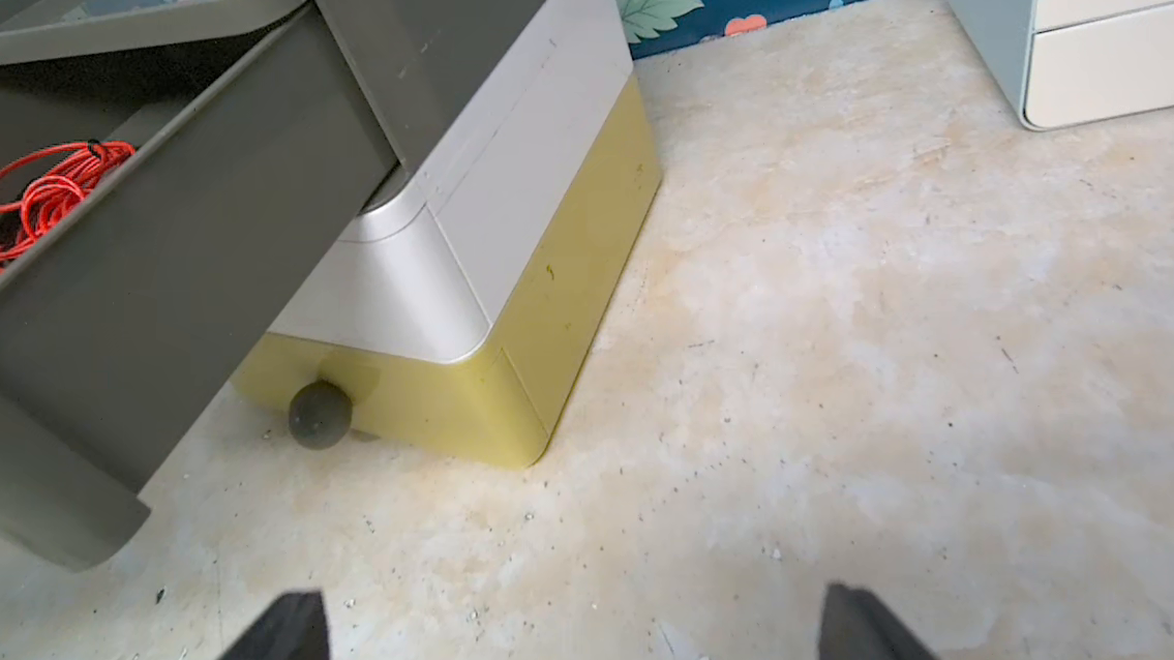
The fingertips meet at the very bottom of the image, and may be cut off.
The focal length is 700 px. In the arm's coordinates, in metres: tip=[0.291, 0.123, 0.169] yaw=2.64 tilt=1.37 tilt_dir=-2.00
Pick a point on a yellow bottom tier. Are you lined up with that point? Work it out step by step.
Yellow bottom tier: pixel (483, 406)
Spot straight below the gripper: below the image
Offset right in the image ≈ -0.070 m
Offset up in the image ≈ 0.136 m
Image right, in the arm's axes = (cos(yaw), sin(yaw)) = (cos(2.64), sin(2.64)) = (-0.877, 0.481)
Image up, in the arm's axes = (-sin(yaw), cos(yaw)) = (-0.481, -0.877)
Move = offset right * image right + offset up * image up = -0.070 * (-0.877, 0.481) + 0.136 * (-0.481, -0.877) = (-0.004, -0.153) m
New position = tip + move = (0.291, 0.123) + (-0.004, -0.153) = (0.287, -0.030) m
Distance to move = sqrt((-0.004)^2 + (-0.153)^2) = 0.153 m
Lined up (within 0.02 m)? 0.153 >= 0.02, so no
